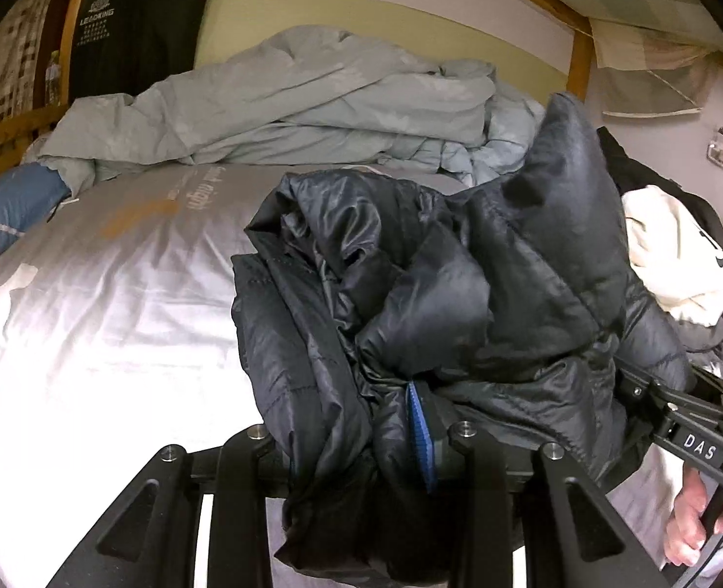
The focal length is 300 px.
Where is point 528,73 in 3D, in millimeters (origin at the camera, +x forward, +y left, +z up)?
(835, -684, 901)

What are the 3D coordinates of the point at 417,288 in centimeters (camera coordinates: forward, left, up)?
(10.6, -2.0, 0.2)

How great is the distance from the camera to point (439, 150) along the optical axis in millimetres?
689

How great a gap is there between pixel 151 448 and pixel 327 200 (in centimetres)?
16.9

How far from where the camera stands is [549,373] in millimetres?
114

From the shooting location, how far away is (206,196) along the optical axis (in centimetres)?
43.0

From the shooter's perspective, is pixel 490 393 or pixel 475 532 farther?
pixel 490 393

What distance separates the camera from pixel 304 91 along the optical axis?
1.660 ft

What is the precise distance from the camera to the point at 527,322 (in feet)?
0.366

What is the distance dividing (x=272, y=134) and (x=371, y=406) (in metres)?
0.616

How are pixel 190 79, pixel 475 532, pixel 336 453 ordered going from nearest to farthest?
pixel 475 532 → pixel 336 453 → pixel 190 79

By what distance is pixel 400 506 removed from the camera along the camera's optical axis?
0.228 ft

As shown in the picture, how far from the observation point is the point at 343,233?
0.114 meters

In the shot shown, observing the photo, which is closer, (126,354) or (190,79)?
(126,354)

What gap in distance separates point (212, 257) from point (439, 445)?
0.305 metres

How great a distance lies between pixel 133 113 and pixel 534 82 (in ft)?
4.554

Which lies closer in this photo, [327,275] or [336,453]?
[336,453]

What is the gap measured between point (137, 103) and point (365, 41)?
0.558 meters

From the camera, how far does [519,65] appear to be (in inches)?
32.00

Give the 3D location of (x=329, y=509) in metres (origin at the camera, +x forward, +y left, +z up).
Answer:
(0.072, 0.009, -0.063)

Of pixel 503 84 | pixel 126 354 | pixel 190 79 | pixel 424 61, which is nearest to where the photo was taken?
pixel 126 354

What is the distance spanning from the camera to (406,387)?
0.343ft

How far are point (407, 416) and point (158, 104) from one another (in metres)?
0.771
